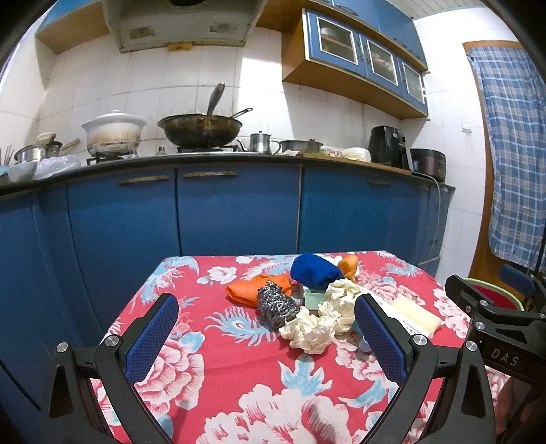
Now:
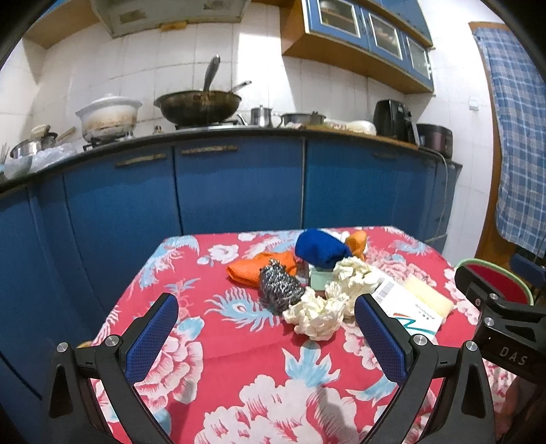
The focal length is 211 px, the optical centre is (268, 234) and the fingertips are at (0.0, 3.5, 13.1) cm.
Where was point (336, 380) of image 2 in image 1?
[329, 389]
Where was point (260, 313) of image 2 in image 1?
[258, 330]
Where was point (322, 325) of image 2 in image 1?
[315, 340]
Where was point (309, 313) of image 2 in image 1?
[304, 328]
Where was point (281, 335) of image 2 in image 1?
[277, 349]
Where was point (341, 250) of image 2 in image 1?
[334, 273]
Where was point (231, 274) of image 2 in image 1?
[230, 293]
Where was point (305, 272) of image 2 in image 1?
[300, 294]
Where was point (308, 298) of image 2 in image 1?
[303, 316]
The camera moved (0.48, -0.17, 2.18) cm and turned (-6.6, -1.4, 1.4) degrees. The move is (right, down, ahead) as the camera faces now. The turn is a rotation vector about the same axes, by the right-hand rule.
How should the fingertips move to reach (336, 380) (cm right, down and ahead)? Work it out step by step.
In image 1: (329, 389)
Lens distortion: too large to triangulate
Depth ~ 14.3 cm
Right of the camera ~ 5.9 cm
Down from the camera ~ 12.6 cm
From the fingertips = (right, down, depth) - fingertips = (5.9, 12.6, 14.3) - (0.0, 3.5, 13.1) = (5.9, 9.1, 1.2) cm
Would closing now pinch that exact spot? no
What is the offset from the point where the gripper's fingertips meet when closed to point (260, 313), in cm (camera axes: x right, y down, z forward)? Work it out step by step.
In image 1: (258, 330)
Lens distortion: too large to triangulate
Depth ~ 23.1 cm
Right of the camera ~ -0.9 cm
Down from the camera ~ 9.1 cm
From the fingertips = (right, down, depth) - fingertips = (-0.9, 9.1, 23.1) - (0.0, 3.5, 13.1) = (-0.9, 5.6, 10.0) cm
Would closing now pinch that exact spot? no
